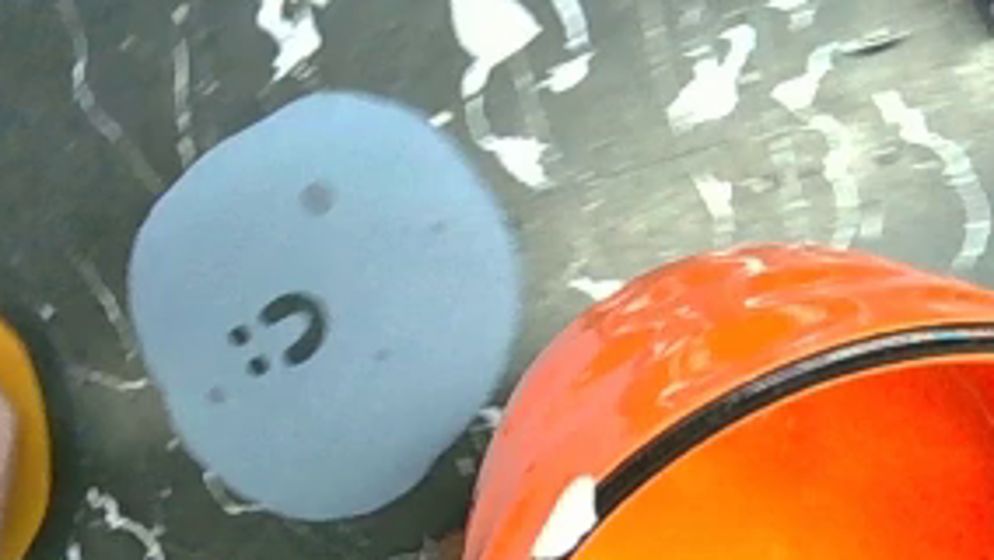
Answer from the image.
<question>Does the blue-grey coaster near (323,302) come in narrower than 30 millimeters? Answer yes or no.</question>
<answer>no</answer>
<question>Does the blue-grey coaster near (323,302) have to shift right or left so it's in the horizontal middle of the photo?</question>
<answer>right</answer>
